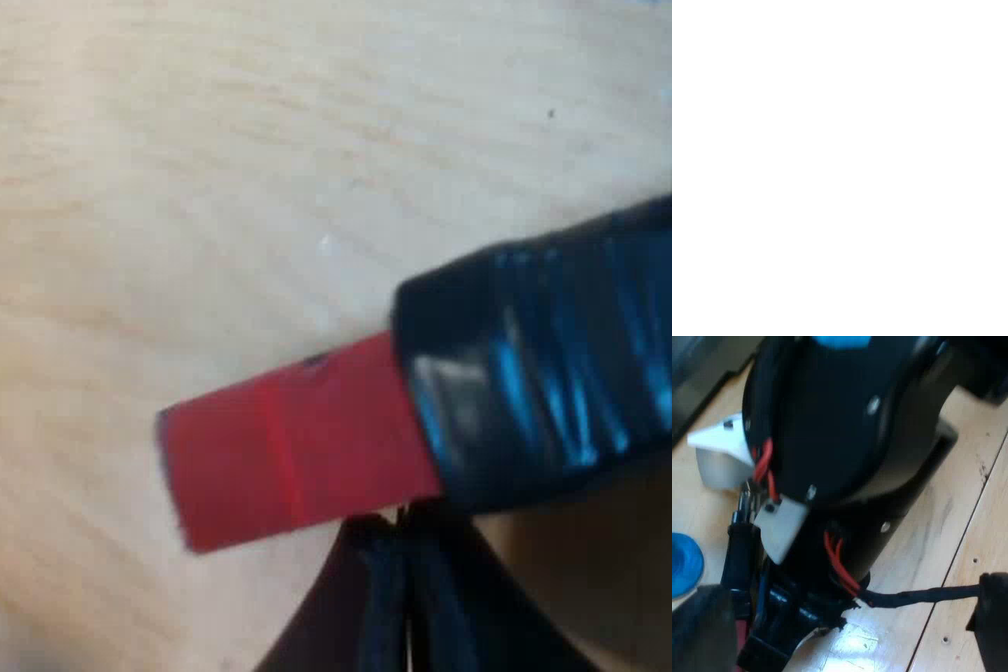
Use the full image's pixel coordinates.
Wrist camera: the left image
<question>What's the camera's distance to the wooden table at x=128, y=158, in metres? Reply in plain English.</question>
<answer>Seen from the camera, the wooden table at x=128, y=158 lies at a depth of 0.172 m.</answer>
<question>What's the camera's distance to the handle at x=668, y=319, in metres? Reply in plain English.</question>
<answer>Seen from the camera, the handle at x=668, y=319 lies at a depth of 0.077 m.</answer>
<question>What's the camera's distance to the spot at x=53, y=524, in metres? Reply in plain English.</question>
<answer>Seen from the camera, the spot at x=53, y=524 lies at a depth of 0.213 m.</answer>
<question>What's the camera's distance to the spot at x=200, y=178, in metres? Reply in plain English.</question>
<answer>Seen from the camera, the spot at x=200, y=178 lies at a depth of 0.160 m.</answer>
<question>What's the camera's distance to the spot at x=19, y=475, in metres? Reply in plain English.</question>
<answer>Seen from the camera, the spot at x=19, y=475 lies at a depth of 0.220 m.</answer>
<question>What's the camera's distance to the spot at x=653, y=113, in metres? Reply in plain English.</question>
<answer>Seen from the camera, the spot at x=653, y=113 lies at a depth of 0.104 m.</answer>
